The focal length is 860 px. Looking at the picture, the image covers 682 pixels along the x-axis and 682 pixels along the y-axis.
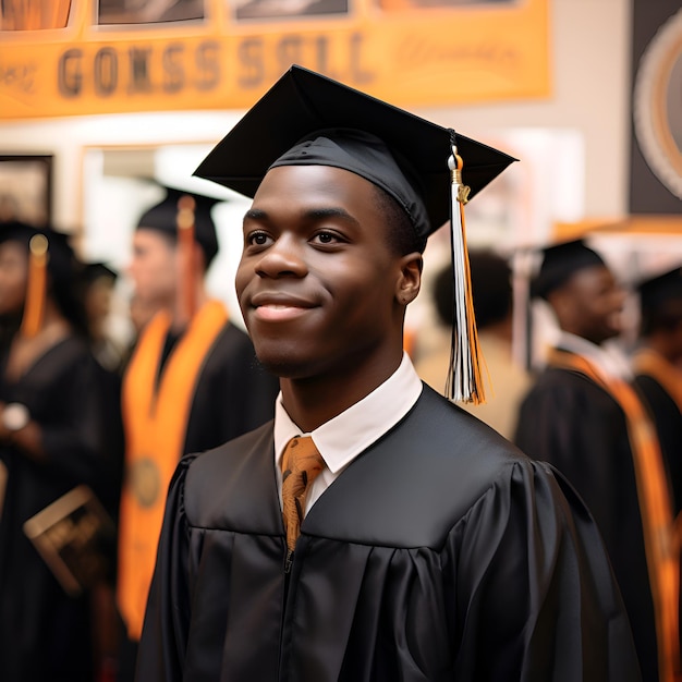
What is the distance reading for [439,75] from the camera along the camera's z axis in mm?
3010

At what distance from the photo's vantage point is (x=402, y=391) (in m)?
1.44

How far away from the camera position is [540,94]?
3.03 m

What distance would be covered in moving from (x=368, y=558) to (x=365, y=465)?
0.49ft

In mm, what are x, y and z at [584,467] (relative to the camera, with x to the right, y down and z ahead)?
(866, 451, 3062)

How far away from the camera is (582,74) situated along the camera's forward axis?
3.02m

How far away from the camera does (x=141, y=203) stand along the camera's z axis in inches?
128

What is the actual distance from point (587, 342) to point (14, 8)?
2359 millimetres

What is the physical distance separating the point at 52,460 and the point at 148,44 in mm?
1575

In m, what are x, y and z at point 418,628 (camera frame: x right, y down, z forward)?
(0.11, 0.42, 1.27)

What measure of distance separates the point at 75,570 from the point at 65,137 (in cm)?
162

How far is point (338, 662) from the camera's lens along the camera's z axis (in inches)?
50.6

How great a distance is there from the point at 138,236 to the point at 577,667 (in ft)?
7.95

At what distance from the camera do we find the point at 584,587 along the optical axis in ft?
4.34

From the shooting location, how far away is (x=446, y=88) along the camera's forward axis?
302cm

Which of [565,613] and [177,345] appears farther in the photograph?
[177,345]

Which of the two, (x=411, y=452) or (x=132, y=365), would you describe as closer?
(x=411, y=452)

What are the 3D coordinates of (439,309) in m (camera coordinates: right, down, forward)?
(0.36, -0.11, 3.14)

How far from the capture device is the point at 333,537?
1.34m

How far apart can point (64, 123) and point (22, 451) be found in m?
1.24

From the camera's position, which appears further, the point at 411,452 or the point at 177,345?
the point at 177,345
